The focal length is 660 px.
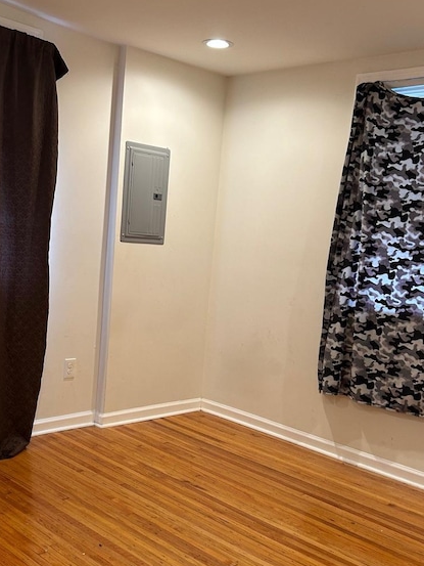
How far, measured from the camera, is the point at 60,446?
3830mm

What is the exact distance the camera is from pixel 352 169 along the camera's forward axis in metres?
4.07

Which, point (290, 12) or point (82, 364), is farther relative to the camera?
point (82, 364)

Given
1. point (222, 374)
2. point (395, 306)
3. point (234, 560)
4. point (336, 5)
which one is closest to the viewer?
point (234, 560)

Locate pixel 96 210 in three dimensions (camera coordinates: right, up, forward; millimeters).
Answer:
(-736, 460, 4172)

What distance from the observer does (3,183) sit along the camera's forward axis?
353 centimetres

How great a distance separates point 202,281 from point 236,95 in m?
1.35

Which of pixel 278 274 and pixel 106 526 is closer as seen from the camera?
pixel 106 526

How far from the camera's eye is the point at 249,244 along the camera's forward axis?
184 inches

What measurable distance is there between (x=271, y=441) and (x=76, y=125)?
2.38 meters

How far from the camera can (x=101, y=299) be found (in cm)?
427

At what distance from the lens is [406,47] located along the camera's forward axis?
12.6 ft

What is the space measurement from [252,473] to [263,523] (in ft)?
2.15

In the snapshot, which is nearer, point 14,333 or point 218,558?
point 218,558

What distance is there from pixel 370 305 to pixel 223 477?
4.41ft

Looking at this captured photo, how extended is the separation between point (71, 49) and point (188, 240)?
4.87ft

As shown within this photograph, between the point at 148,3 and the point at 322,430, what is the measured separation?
8.89 ft

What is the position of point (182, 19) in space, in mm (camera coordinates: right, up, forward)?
(-161, 1393, 3571)

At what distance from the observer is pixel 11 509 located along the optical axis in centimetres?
294

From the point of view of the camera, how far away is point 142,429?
434 centimetres

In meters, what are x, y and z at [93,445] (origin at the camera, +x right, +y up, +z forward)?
(-0.72, -0.99, 3.90)

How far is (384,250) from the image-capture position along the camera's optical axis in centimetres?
394

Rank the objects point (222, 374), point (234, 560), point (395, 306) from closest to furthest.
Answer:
point (234, 560) < point (395, 306) < point (222, 374)
